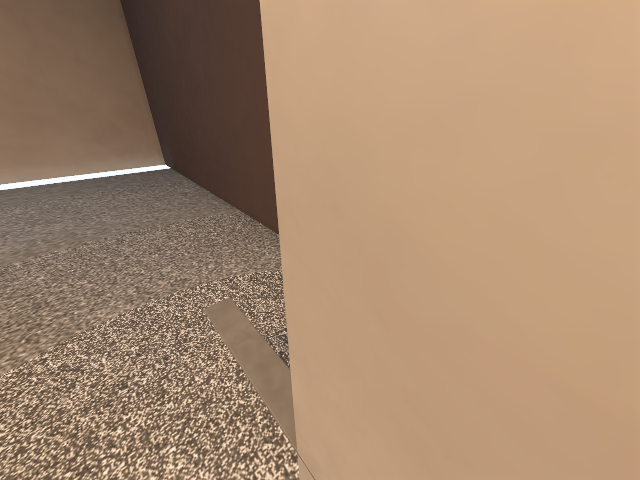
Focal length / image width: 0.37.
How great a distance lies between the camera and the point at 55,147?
318.3cm

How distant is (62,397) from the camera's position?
810 millimetres

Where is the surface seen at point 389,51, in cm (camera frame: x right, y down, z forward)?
(2.7, -7.3, 9.9)

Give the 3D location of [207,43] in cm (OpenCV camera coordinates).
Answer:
(-77.8, -135.9, 176.9)

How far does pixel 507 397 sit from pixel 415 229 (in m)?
0.08

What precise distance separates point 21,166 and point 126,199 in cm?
180.4

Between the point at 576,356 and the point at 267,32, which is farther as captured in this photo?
the point at 267,32

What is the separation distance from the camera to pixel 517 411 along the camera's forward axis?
0.10 m

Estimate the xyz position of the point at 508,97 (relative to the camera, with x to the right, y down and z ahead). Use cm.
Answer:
(5.6, -4.3, 7.6)

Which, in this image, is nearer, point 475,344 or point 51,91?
point 475,344

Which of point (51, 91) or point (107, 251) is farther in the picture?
point (51, 91)

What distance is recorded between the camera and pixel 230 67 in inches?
64.37

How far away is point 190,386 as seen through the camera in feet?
2.76

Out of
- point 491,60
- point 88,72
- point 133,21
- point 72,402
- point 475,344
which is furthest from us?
point 88,72

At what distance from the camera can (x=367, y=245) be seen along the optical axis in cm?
14.0

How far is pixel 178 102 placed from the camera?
2619 millimetres

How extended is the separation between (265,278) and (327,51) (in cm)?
131.5

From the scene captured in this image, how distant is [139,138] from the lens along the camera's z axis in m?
3.69

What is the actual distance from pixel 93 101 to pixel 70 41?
612mm

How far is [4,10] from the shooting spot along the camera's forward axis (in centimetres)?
261.8

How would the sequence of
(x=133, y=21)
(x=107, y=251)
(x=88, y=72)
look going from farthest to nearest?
1. (x=88, y=72)
2. (x=133, y=21)
3. (x=107, y=251)

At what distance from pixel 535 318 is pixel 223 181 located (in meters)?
2.51

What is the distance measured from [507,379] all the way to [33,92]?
4710 mm
